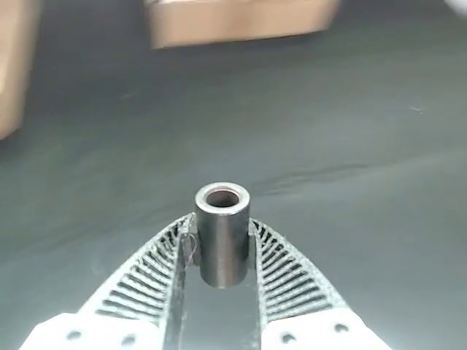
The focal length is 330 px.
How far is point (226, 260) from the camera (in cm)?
12.6
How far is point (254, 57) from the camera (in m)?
0.370
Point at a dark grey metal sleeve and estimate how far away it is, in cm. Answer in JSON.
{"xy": [222, 233], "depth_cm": 11.8}
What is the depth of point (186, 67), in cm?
35.0
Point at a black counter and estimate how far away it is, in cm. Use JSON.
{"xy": [365, 109], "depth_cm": 35.0}
